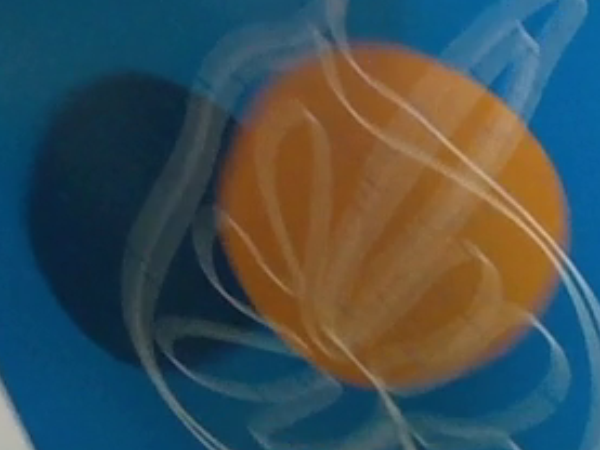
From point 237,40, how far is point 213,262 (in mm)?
113

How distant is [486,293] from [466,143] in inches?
2.67

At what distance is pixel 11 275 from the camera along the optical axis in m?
0.483

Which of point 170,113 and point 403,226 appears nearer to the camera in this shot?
point 403,226

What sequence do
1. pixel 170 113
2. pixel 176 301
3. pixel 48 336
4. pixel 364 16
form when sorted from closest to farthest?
1. pixel 364 16
2. pixel 170 113
3. pixel 176 301
4. pixel 48 336

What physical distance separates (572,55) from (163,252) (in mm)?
222

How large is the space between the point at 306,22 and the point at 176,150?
0.094 m

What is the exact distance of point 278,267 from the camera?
0.416 meters

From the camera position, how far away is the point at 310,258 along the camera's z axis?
40.7cm

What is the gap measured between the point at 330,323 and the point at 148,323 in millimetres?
105

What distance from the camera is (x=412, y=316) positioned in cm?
39.6

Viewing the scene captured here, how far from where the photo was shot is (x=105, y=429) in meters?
0.493

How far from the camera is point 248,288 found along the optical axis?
1.397 ft

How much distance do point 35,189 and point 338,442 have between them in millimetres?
209

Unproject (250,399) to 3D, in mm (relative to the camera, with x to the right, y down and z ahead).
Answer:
(-26, 91, 446)

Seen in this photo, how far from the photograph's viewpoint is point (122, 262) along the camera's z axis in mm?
451

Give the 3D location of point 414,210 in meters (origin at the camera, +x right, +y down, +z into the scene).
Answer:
(0.051, -0.006, 0.380)

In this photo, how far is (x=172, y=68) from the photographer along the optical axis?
1.323ft

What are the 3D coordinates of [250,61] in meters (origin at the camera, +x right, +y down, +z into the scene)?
(-0.023, -0.075, 0.387)

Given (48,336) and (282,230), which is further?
(48,336)

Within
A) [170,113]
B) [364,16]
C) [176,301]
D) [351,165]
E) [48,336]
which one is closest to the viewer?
[364,16]

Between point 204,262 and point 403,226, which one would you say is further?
point 204,262

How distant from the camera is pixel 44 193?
45.6 centimetres
